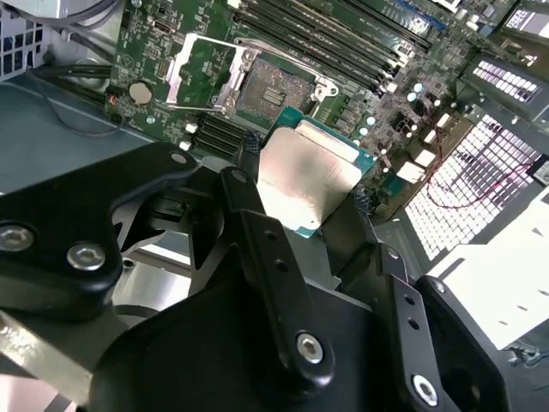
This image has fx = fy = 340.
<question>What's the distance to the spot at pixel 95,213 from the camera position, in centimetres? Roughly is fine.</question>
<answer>The spot at pixel 95,213 sits about 7 cm away.</answer>
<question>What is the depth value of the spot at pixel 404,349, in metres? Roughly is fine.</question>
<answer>The spot at pixel 404,349 sits about 0.07 m away.</answer>
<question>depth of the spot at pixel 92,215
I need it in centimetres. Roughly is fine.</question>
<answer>It's roughly 7 cm from the lens.</answer>
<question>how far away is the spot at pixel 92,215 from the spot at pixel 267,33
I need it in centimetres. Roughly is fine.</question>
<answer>About 26 cm apart.</answer>
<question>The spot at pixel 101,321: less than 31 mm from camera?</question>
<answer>no</answer>
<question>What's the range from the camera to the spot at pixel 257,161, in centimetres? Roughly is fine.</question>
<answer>It's 13 cm away.</answer>
